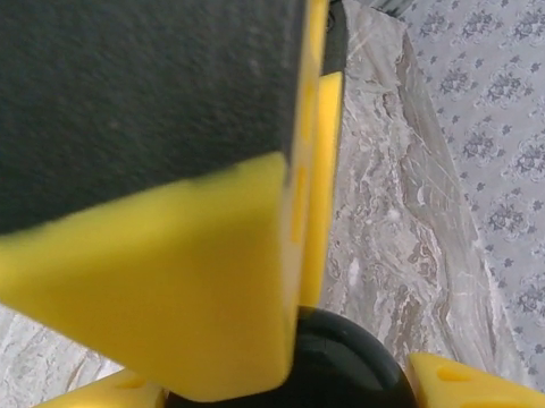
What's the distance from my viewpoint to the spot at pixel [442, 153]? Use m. about 0.647 m
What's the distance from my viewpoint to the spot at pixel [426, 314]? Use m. about 0.488 m
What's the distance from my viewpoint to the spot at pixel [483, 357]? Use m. about 0.511 m
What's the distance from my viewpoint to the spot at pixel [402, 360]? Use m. about 0.440 m
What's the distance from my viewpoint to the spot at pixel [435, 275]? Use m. about 0.523 m
